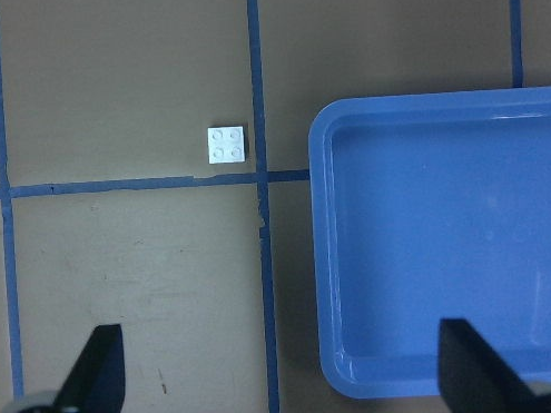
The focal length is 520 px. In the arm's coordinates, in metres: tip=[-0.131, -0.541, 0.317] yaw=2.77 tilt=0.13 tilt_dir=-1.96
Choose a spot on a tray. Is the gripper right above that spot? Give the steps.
Tray: pixel (452, 196)
Going straight down, the gripper lands at: (252, 216)
Error right in the image ≈ 0.186 m
Error up in the image ≈ 0.016 m
Image right, in the arm's axes = (cos(yaw), sin(yaw)) = (cos(2.77), sin(2.77)) = (-0.932, 0.363)
Image up, in the arm's axes = (-sin(yaw), cos(yaw)) = (-0.363, -0.932)
Move = error right × image right + error up × image up = 0.186 × (-0.932, 0.363) + 0.016 × (-0.363, -0.932) = (-0.179, 0.053) m
New position = tip + move = (-0.131, -0.541) + (-0.179, 0.053) = (-0.310, -0.488) m
Distance to move = √((-0.179)² + 0.053²) = 0.187 m
Lined up (within 0.02 m)? 0.187 ≥ 0.02, so no
